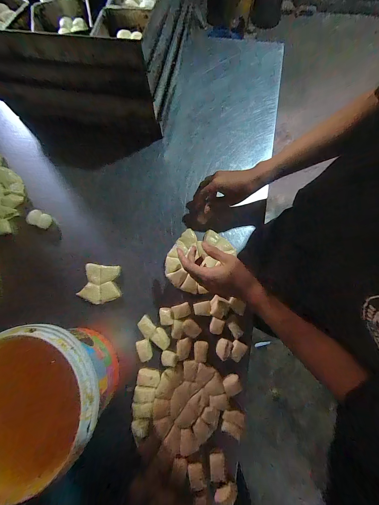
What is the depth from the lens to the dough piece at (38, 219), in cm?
53.3
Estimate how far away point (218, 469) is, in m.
0.415
